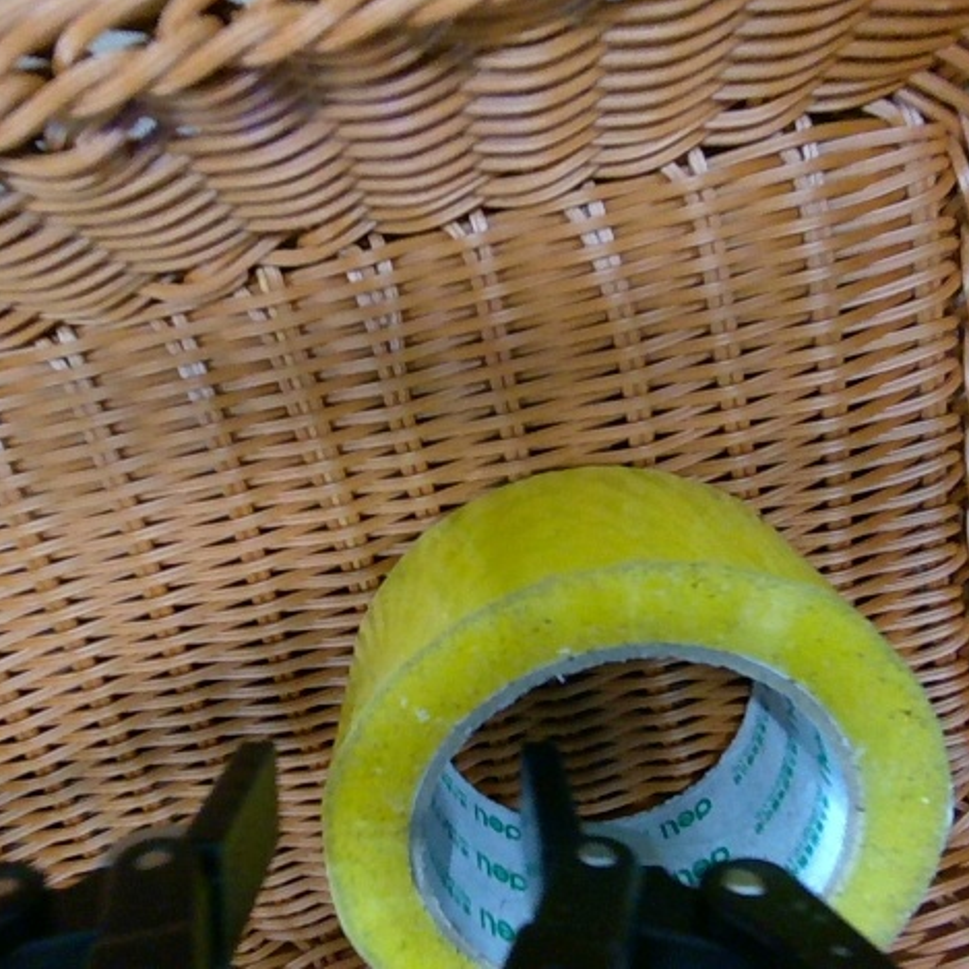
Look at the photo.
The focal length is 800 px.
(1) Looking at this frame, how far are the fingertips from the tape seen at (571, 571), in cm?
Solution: 6.7
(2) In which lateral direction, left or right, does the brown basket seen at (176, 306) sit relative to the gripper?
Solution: left
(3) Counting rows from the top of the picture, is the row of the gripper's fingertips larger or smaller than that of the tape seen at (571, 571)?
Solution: larger
